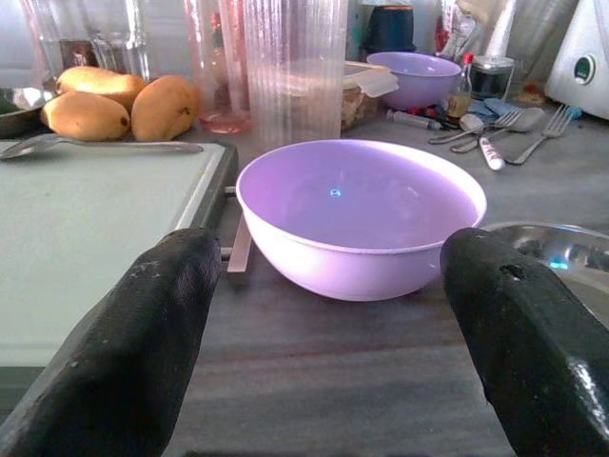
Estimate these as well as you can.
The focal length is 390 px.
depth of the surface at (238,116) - 45.8 cm.
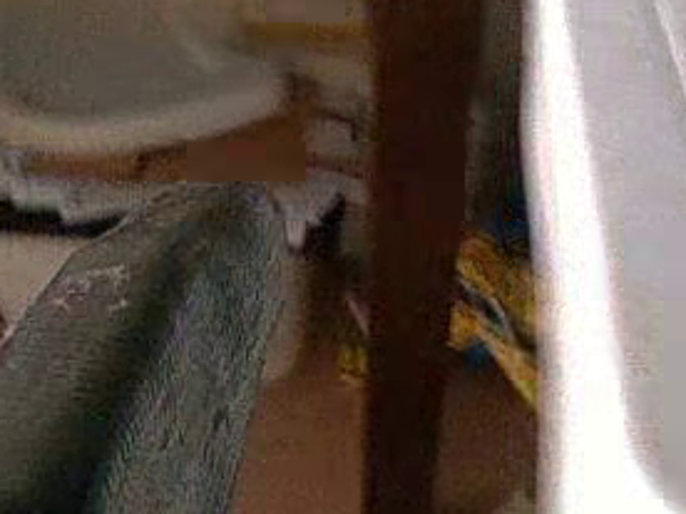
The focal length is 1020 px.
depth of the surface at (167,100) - 96.4 cm.
